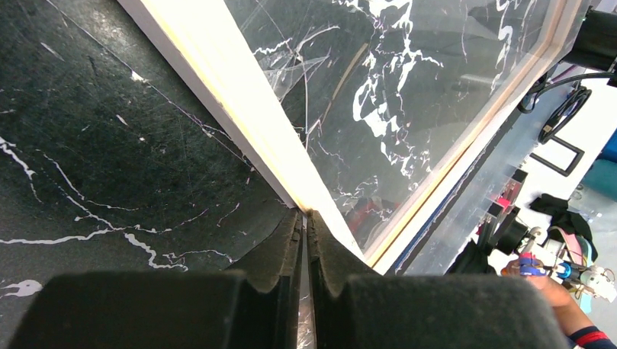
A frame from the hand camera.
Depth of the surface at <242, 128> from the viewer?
Approximately 11.1 cm.

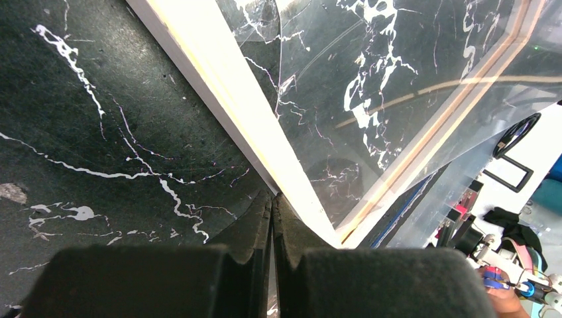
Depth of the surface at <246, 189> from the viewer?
Approximately 15.2 cm.

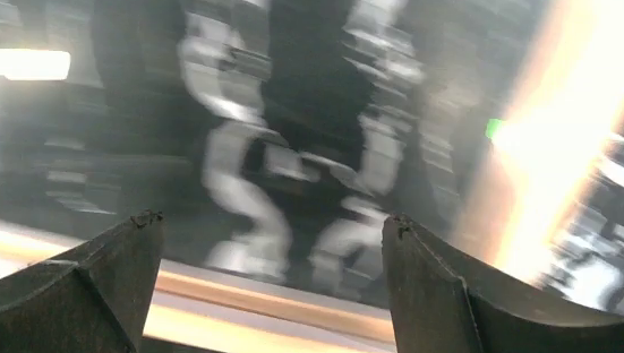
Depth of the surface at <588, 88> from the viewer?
Approximately 15.6 cm.

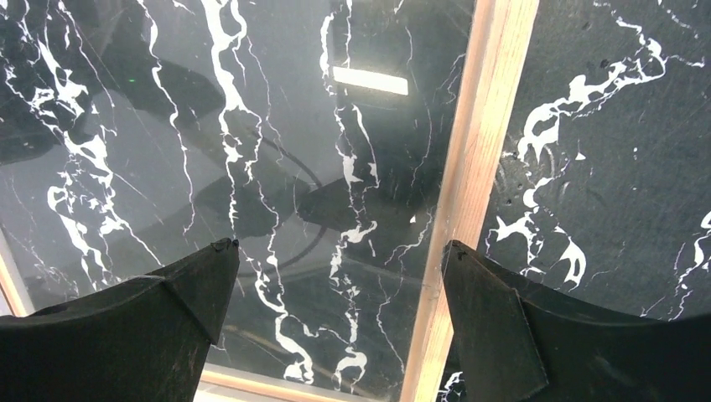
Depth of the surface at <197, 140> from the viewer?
Approximately 19.8 cm.

